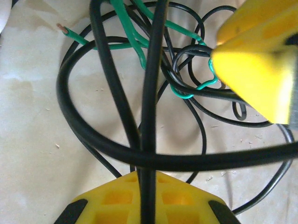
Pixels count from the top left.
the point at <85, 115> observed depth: 4.3 inches
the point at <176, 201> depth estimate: 2.8 inches
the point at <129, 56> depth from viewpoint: 4.9 inches
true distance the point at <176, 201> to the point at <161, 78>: 3.5 inches
